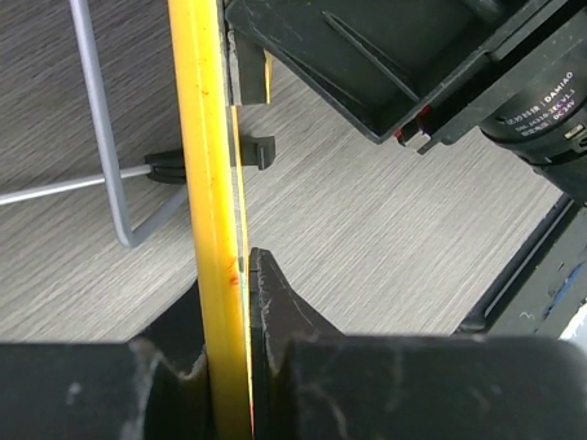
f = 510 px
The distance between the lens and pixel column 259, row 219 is 12 inches.
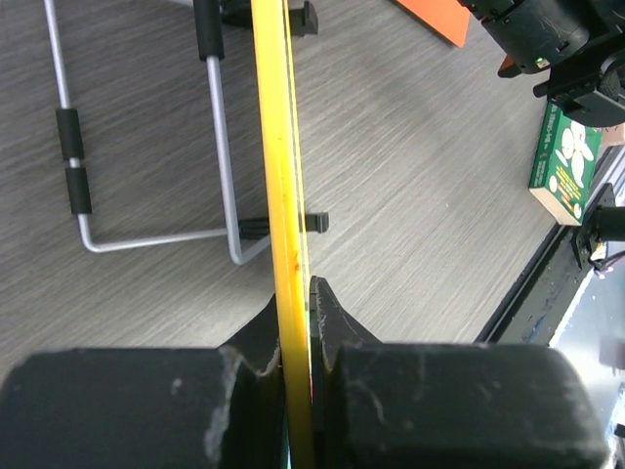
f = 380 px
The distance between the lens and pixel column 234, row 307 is 11 inches.
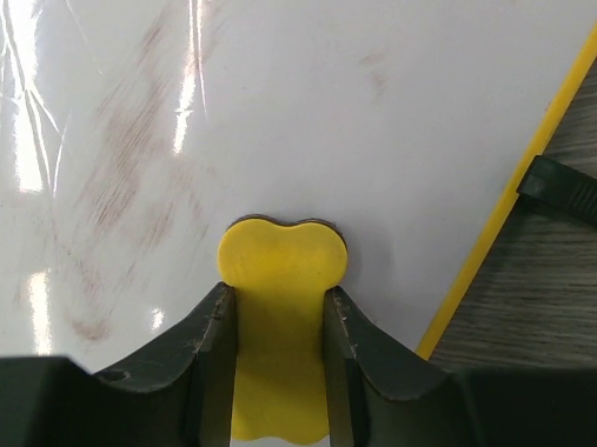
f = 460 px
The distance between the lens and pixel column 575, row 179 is 6 inches.
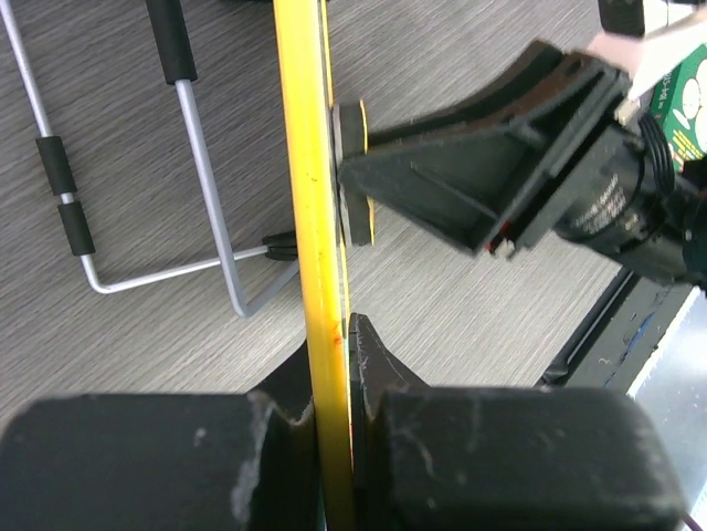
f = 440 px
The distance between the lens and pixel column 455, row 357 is 15 inches.
